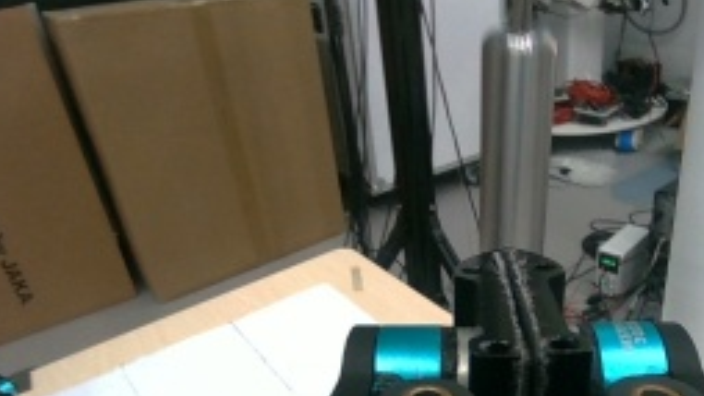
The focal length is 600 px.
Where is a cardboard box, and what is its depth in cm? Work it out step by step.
Pixel: (189, 65)
Opposite edges: (101, 160), (319, 79)
Size in pixels = √((319 − 101)² + (160 − 79)²) = 233 px
Actual size ≈ 74.8 cm
Depth = focal length × actual size ÷ size in pixels = 600 × 74.8 ÷ 233 = 192.6 cm
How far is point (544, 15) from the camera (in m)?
3.022
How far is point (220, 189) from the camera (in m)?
2.029
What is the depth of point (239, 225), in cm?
212.8
